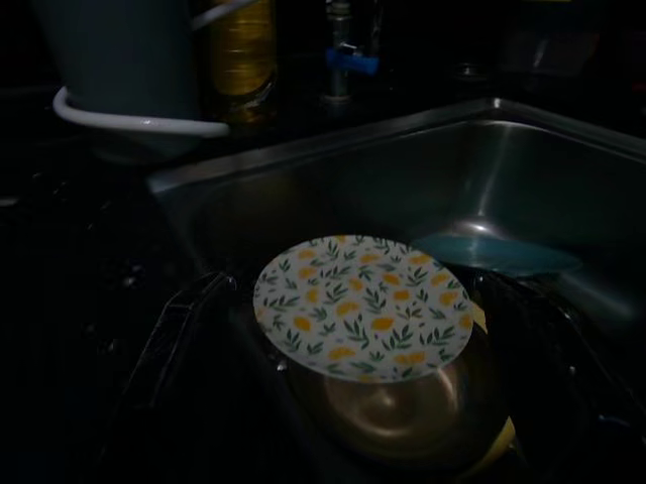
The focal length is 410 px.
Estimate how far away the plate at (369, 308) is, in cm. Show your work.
Physical size: about 18.7 cm
Edges: (254, 308), (470, 308)
Size in pixels = 470 - 254 = 216 px
Depth = focal length * physical size / size in pixels = 410 * 18.7 / 216 = 35.5 cm
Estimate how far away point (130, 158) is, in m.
0.374
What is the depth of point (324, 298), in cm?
36.3
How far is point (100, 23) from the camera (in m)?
0.309
